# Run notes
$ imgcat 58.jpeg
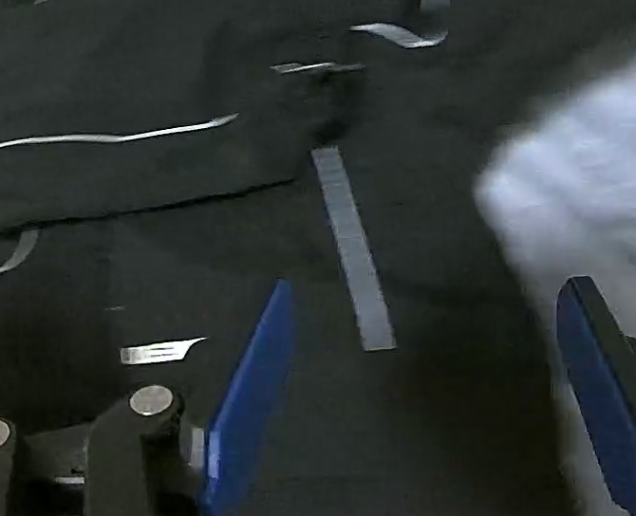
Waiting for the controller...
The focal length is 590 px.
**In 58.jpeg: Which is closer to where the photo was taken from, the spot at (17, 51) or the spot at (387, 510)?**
the spot at (387, 510)

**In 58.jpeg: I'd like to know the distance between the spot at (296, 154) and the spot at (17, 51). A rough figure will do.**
about 30 cm

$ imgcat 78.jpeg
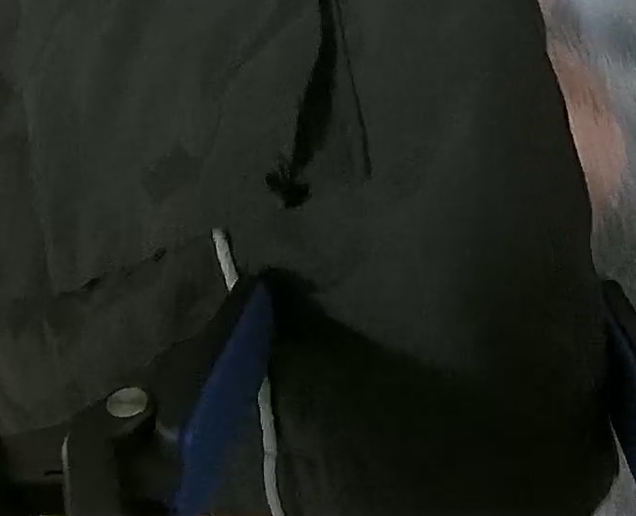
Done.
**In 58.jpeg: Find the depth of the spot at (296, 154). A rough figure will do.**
about 36 cm

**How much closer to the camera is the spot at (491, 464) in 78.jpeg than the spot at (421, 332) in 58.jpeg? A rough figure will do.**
21 cm

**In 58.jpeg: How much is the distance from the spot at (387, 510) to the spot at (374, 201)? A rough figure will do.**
about 18 cm

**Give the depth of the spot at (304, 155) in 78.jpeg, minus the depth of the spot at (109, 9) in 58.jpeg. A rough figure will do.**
-31 cm

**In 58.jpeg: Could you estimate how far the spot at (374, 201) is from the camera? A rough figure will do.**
about 34 cm

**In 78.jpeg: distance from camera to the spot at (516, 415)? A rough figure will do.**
about 10 cm

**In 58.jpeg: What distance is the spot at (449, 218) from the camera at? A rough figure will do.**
about 33 cm

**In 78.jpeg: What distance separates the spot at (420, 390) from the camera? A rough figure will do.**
about 11 cm

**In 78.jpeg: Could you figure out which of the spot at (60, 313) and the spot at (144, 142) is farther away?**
the spot at (60, 313)

